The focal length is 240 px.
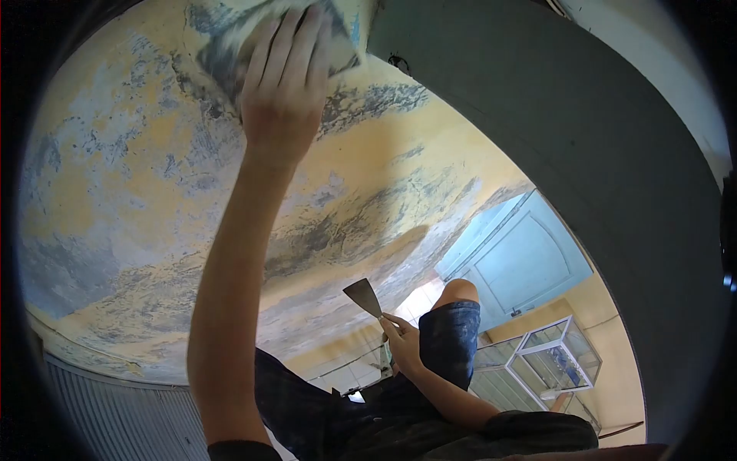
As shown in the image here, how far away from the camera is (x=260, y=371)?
1.414ft

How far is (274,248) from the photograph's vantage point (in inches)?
18.58

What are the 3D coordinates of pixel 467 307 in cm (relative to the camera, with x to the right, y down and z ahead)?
(21.6, 18.4, 52.5)

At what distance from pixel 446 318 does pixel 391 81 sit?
1.660ft

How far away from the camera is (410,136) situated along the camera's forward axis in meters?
0.407

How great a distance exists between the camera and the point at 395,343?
46.1cm

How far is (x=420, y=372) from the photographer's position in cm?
40.9

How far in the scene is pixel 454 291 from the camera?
1.869 ft

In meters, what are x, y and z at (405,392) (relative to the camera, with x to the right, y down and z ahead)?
(0.068, 0.410, 0.496)

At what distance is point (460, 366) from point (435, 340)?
0.298ft

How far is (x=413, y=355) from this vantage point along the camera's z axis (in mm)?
437

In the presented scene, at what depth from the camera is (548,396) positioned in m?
1.143

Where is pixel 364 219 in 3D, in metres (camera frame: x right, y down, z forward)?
(-0.034, -0.028, 0.570)

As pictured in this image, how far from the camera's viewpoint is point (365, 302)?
0.550m

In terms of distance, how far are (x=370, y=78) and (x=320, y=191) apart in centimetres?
21.5

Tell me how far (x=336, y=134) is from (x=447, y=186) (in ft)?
1.386
